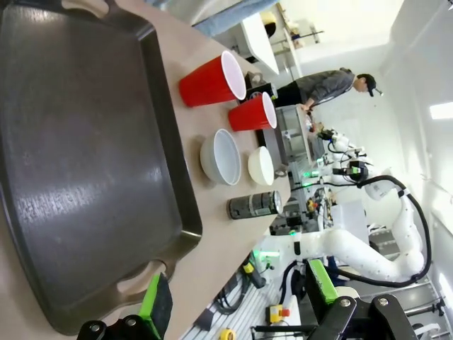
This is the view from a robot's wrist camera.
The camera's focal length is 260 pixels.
Looking at this picture, how long is the red cup located at (217, 81)? The maximum extent of the red cup located at (217, 81) is roughly 12.2 cm.
Work out how far the bowl located at (224, 145) is from the tray located at (100, 203). The Euclidean distance from the bowl located at (224, 145) to the tray located at (100, 203) measures 29.1 cm.
Where along the depth axis is the tray located at (100, 203), counting from the camera? The tray located at (100, 203) sits 28.9 cm from the camera.
In this image, which is closer: the bowl located at (224, 145) or the red cup located at (217, 81)? Of the bowl located at (224, 145) and the red cup located at (217, 81), nearest the camera position is the red cup.
